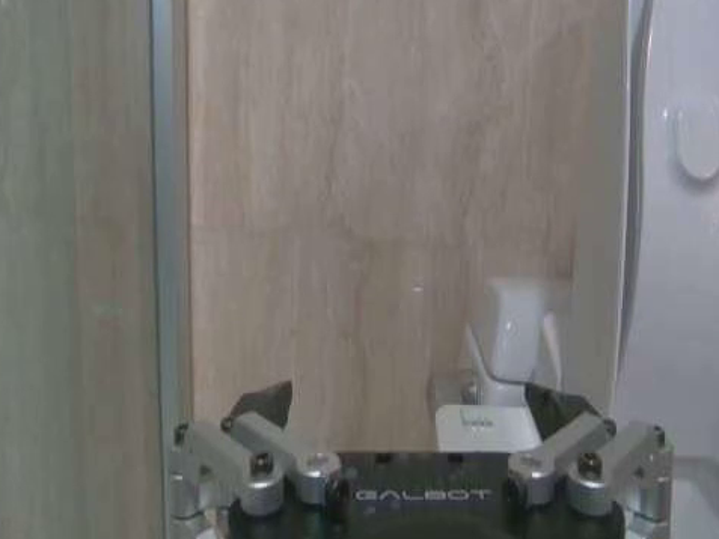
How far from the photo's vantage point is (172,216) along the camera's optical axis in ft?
2.009

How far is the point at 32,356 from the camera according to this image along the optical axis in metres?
0.649

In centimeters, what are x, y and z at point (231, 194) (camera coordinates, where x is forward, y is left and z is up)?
(63.3, 16.2, 7.1)

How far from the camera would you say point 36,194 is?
0.629m

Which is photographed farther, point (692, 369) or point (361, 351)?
point (361, 351)

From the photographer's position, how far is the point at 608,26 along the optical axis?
32.0 centimetres

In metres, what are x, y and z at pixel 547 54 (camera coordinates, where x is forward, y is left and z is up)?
(0.603, -0.239, 0.205)

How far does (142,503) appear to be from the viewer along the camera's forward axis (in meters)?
0.644

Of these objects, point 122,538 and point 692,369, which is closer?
point 692,369

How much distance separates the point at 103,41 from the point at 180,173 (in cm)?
15.0

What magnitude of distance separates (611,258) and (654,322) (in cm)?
3.9

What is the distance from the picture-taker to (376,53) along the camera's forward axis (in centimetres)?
60.4

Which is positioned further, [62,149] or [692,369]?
[62,149]

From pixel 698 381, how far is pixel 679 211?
8.5 centimetres

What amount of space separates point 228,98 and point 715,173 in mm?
517

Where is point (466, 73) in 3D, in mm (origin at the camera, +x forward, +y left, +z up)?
(607, -134, 186)

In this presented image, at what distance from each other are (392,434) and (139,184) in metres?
0.408

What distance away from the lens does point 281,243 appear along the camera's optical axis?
64.3cm

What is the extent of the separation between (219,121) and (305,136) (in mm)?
107

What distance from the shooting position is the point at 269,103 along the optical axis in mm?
615

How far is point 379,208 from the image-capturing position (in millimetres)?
635
